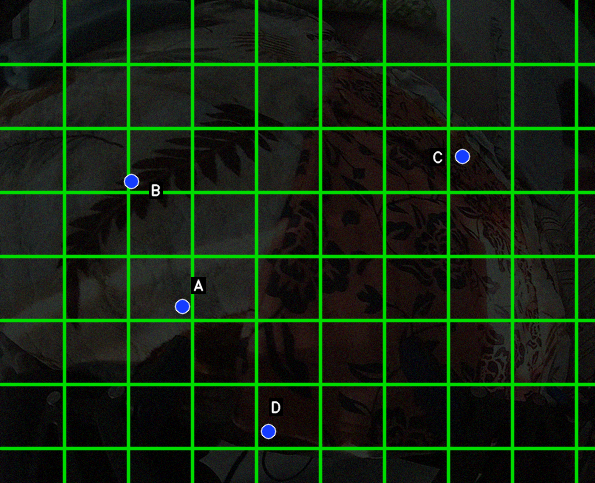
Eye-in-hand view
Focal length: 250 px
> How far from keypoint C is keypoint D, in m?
0.473 m.
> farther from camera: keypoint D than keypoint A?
No.
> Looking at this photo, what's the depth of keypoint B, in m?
0.133 m.
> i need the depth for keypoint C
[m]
0.358 m.
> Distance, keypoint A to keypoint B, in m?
0.088 m.
